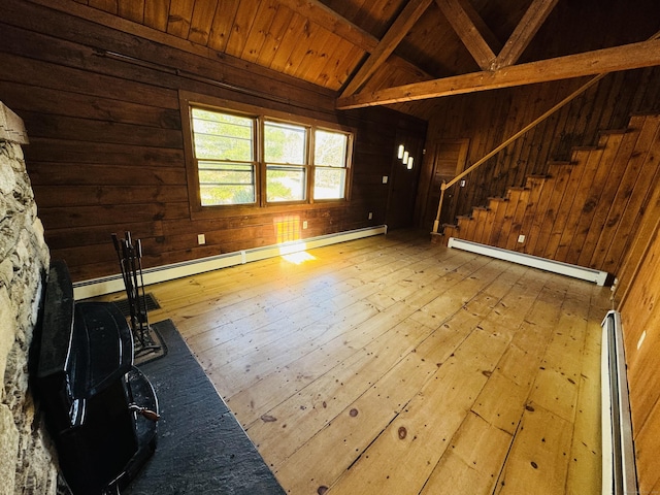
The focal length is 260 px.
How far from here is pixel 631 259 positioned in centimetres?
276

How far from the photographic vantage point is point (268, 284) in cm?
287

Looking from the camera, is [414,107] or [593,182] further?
[414,107]

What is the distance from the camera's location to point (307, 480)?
3.65 ft

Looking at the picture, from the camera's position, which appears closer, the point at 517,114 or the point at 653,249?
the point at 653,249

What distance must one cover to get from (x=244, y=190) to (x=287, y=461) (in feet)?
9.32

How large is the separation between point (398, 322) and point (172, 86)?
3.07 m

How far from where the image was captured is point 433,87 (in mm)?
2900

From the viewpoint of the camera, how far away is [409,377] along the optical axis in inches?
66.4

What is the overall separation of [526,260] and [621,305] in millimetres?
1609

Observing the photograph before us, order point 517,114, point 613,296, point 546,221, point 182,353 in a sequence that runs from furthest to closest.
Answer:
point 517,114, point 546,221, point 613,296, point 182,353

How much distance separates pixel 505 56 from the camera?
2.49 m

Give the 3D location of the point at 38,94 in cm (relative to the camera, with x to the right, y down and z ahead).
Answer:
(-219, -115, 194)

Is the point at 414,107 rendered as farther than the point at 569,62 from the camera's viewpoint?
Yes

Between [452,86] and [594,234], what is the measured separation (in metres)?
2.77

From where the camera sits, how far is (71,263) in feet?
7.47

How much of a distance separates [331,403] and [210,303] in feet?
4.98

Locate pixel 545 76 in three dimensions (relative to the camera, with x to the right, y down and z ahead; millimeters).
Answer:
(1923, -1526, 2301)

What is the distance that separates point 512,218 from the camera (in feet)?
13.2

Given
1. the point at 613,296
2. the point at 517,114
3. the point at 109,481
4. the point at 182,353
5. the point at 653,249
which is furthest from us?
the point at 517,114

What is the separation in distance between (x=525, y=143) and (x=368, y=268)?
3.89 m

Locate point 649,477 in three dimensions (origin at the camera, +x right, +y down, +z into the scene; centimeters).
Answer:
(116, 83, 93)

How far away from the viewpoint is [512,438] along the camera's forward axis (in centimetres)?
133
